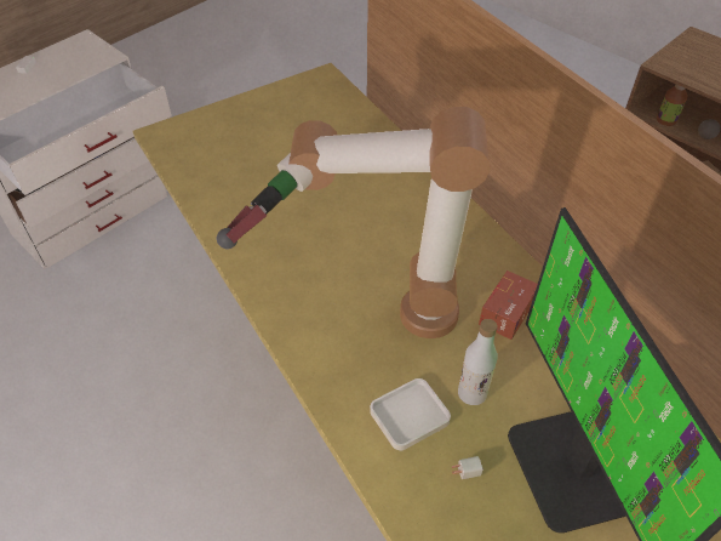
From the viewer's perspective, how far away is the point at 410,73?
83.10 inches

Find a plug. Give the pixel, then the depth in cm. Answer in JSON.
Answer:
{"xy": [469, 467], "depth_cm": 127.9}

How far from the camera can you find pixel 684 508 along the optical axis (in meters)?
0.951

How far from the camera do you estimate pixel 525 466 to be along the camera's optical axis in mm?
1308

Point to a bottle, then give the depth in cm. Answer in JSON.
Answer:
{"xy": [479, 365], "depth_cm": 130.1}

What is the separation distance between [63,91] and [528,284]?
1686 millimetres

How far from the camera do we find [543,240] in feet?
6.085

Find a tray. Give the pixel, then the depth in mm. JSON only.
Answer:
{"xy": [410, 414], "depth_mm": 1388}

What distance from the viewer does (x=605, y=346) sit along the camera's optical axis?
1.079m

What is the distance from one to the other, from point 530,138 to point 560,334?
2.222 ft

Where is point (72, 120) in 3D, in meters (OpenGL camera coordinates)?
(-0.979, 0.508, -2.343)

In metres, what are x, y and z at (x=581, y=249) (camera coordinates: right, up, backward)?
(0.346, 0.033, -1.097)

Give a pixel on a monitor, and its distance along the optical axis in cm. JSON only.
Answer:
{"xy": [618, 419], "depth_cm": 108.1}

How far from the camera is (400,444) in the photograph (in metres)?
1.327

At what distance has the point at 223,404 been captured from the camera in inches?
86.69

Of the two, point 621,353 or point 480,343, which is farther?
point 480,343

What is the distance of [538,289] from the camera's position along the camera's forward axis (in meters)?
1.280

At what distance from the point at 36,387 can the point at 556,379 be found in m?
1.732

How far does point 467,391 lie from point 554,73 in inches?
29.18

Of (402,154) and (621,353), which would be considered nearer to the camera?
(621,353)
